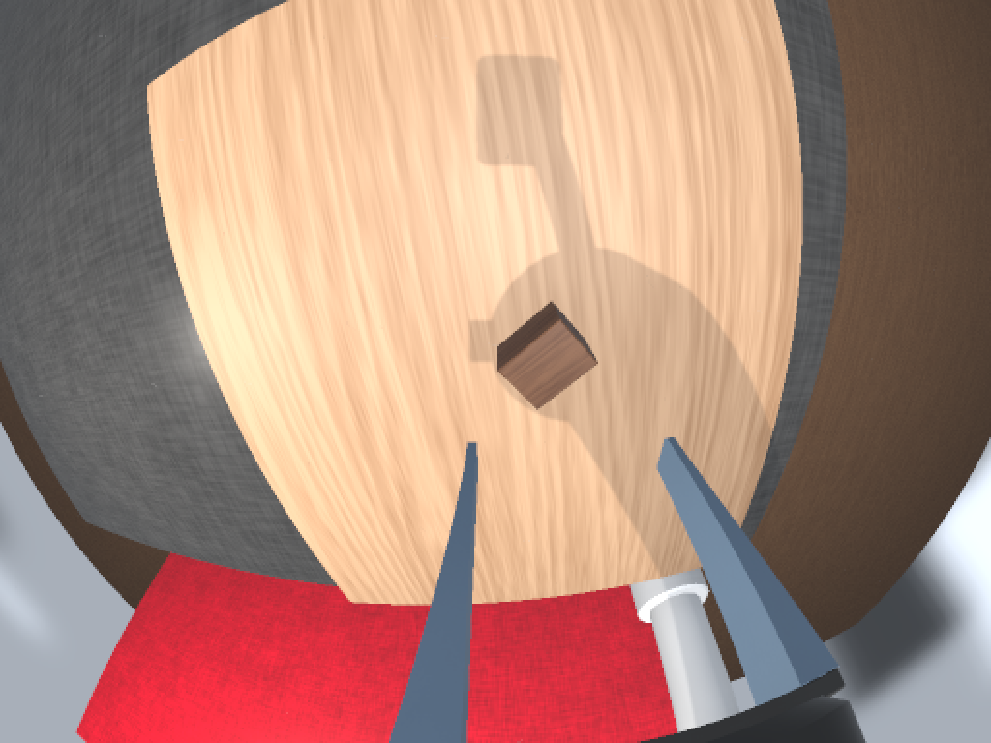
pixel (513, 571) left-right relation to gripper = Left.
pixel (264, 153) left-right relation to gripper = Left.
pixel (500, 97) left-right relation to gripper = Left.
fingertips to the block at (544, 356) along approach axis = 0.07 m.
fingertips to pixel (500, 97) along approach axis = 0.11 m.
